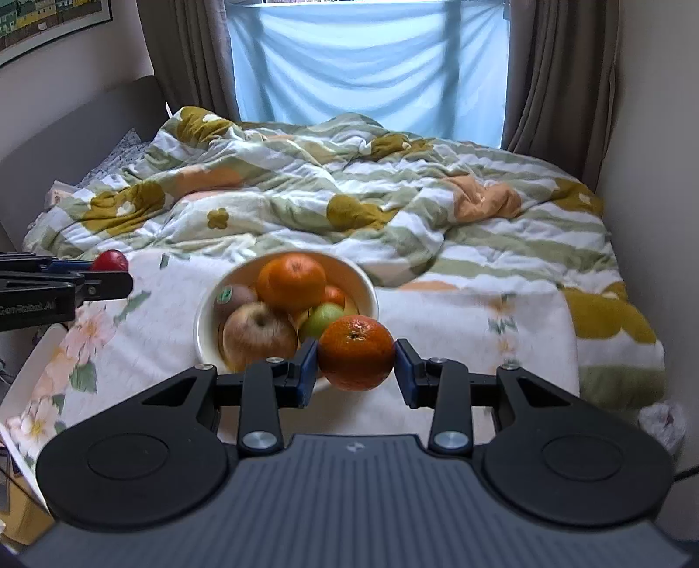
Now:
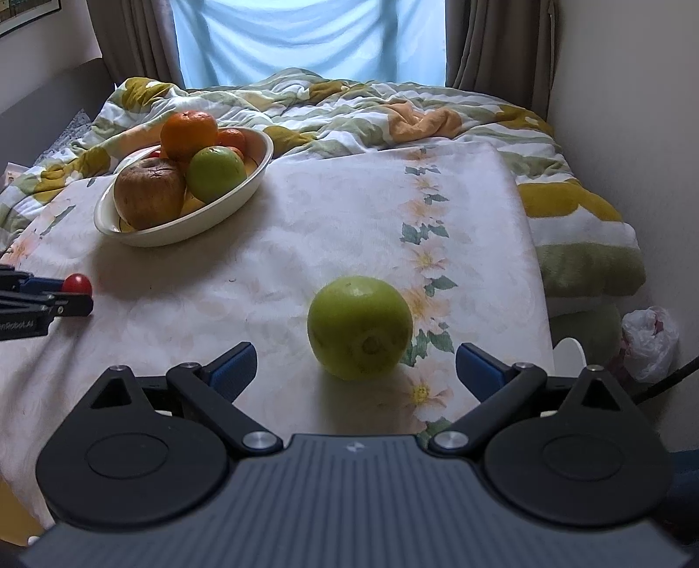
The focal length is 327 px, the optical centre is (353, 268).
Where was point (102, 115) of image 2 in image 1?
[155, 143]
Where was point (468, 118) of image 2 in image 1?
[527, 197]
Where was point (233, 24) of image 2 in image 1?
[292, 57]
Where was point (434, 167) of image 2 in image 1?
[512, 321]
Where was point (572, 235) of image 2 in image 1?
[611, 358]
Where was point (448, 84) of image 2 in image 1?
[504, 144]
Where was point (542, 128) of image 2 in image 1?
[594, 207]
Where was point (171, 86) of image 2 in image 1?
[230, 125]
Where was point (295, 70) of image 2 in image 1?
[356, 116]
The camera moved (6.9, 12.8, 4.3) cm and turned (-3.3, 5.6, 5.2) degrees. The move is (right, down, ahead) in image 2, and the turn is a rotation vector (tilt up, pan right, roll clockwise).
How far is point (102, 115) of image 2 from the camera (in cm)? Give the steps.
Same point in image 1: (155, 143)
Lens distortion: too large to triangulate
Depth by eye ≈ 84.9 cm
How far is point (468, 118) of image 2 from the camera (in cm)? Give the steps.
Same point in image 1: (527, 197)
Lens distortion: too large to triangulate
Depth by eye ≈ 79.7 cm
